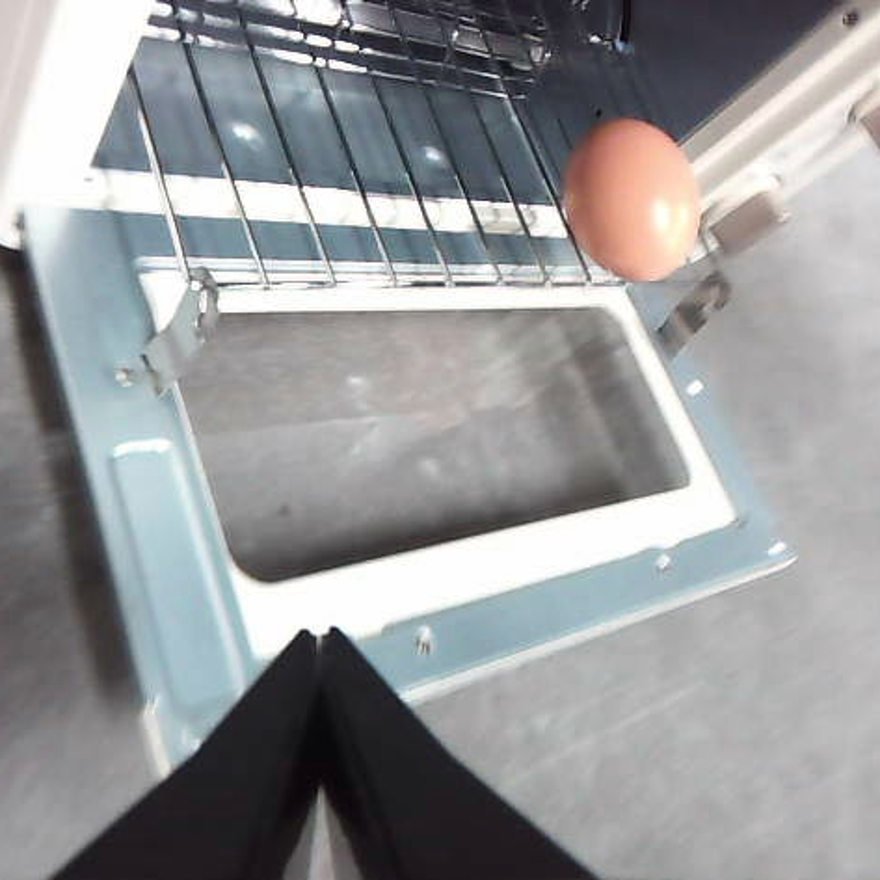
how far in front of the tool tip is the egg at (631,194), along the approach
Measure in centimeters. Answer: 23.6 centimeters
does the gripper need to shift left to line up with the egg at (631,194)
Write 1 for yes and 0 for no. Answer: 0
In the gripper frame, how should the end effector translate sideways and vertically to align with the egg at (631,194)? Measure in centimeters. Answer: right: 11.9 centimeters and up: 4.8 centimeters
